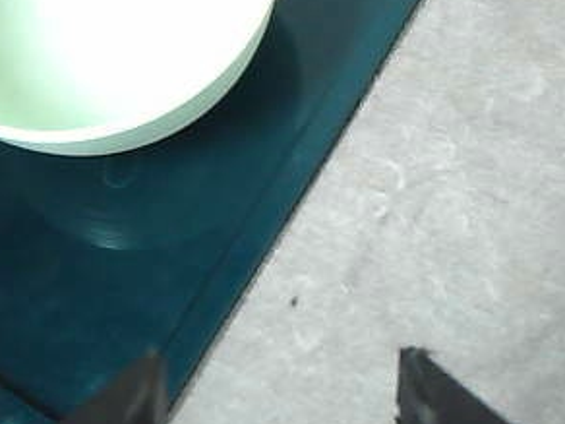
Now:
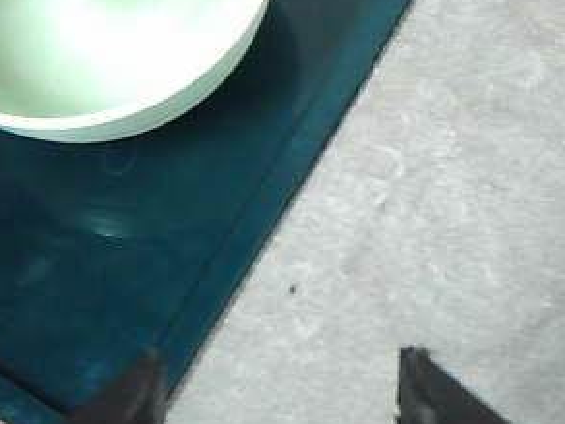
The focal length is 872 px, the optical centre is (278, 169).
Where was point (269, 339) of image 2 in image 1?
[270, 352]
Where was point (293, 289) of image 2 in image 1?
[294, 301]
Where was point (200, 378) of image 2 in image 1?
[200, 391]
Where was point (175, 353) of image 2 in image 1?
[175, 366]
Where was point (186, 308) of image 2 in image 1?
[187, 321]
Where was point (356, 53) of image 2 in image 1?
[357, 66]
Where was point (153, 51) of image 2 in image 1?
[155, 64]
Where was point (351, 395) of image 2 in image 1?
[351, 409]
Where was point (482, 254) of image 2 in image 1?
[483, 267]
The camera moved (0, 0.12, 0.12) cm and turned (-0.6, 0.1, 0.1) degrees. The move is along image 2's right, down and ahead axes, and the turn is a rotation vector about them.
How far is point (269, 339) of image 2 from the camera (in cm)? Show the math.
In image 1: (270, 352)
Lens distortion: small
Corrected for the turn = (270, 352) rotated by (0.6, -0.1, -0.1) degrees = (269, 343)
Disparity in y = 343 - 339 = 4 px, too small to triangulate
Estimated depth: about 29.5 cm
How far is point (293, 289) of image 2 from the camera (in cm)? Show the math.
In image 1: (294, 301)
Lens distortion: small
Corrected for the turn = (294, 301) rotated by (0.6, -0.1, -0.1) degrees = (293, 292)
Disparity in y = 292 - 289 = 3 px, too small to triangulate
Estimated depth: about 30.1 cm
